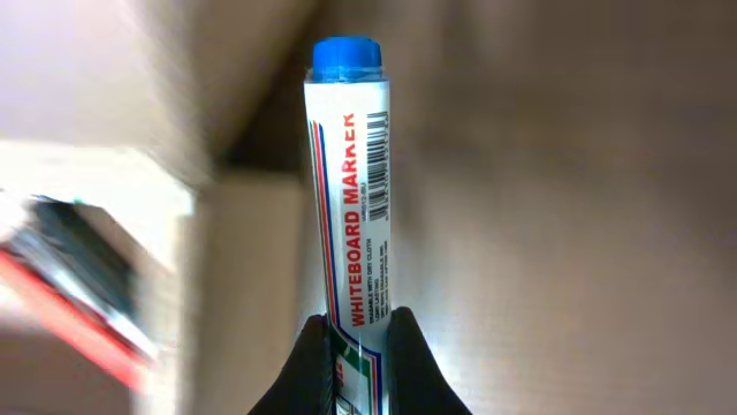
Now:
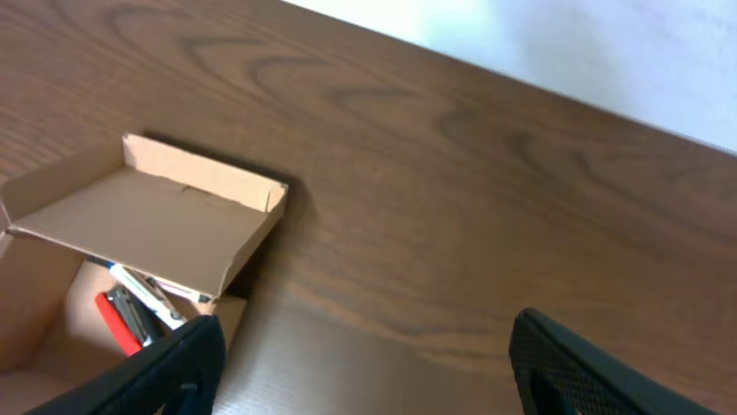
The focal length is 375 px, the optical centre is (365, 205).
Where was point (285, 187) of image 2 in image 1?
out of view
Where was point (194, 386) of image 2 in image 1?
on the gripper
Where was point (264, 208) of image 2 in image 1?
out of view
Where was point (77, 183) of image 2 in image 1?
out of view
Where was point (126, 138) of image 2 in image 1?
out of view
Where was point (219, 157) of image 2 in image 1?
out of view
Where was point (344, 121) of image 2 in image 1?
out of view
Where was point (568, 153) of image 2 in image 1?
out of view
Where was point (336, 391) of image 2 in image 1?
[571, 313]
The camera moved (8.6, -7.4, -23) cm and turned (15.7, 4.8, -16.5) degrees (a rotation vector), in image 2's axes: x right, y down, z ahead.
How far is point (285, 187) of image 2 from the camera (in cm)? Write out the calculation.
Match in image 1: out of view, so can't triangulate
Depth ≈ 40.7 cm
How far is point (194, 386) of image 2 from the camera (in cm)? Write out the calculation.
Match in image 1: it moves with the camera, so can't triangulate
Depth ≈ 8.2 cm
